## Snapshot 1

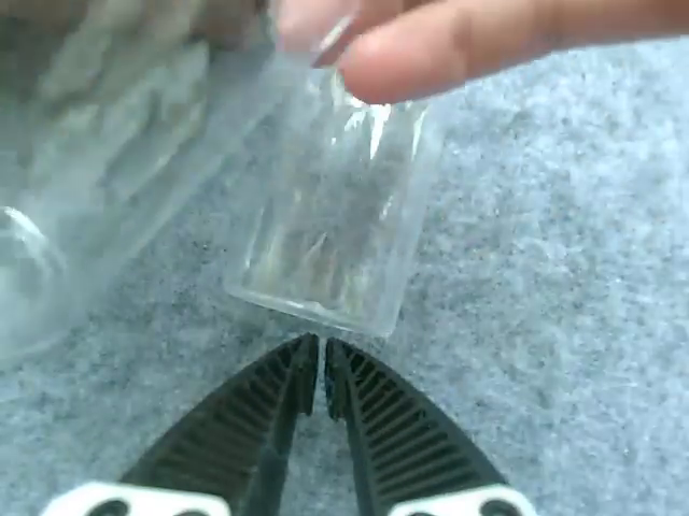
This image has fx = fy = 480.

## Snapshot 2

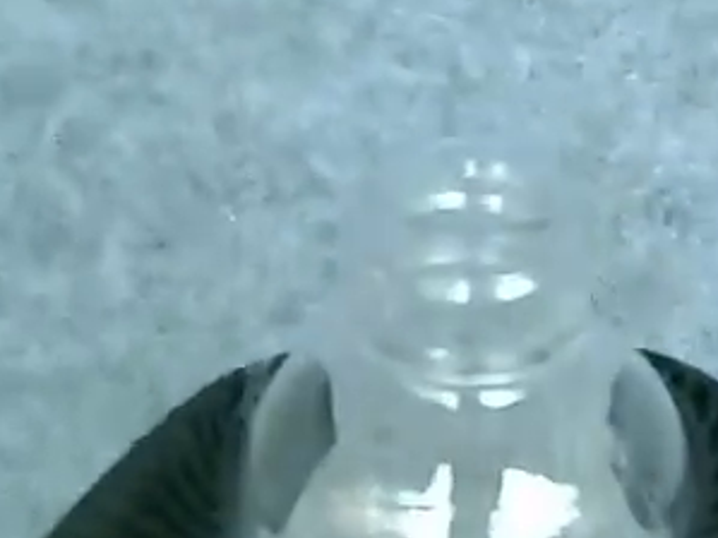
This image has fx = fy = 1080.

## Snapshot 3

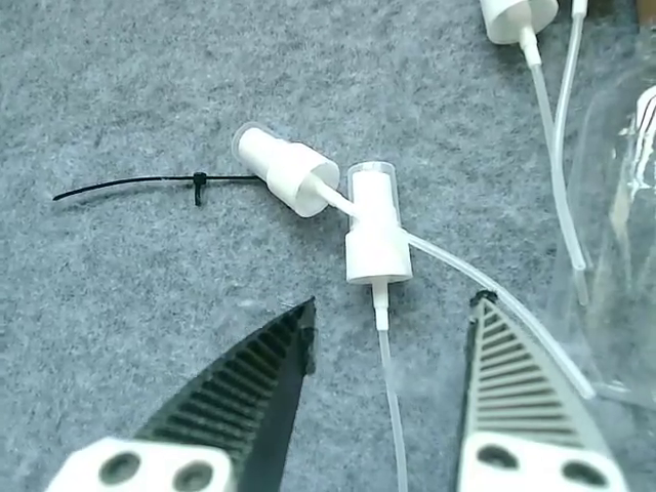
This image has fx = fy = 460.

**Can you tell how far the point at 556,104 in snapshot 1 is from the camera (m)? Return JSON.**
{"answer_m": 0.147}

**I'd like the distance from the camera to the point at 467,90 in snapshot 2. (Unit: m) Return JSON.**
{"answer_m": 0.157}

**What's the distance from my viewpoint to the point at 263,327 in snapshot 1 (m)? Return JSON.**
{"answer_m": 0.135}

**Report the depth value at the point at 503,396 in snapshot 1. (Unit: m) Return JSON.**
{"answer_m": 0.135}

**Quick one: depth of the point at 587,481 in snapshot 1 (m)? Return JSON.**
{"answer_m": 0.132}

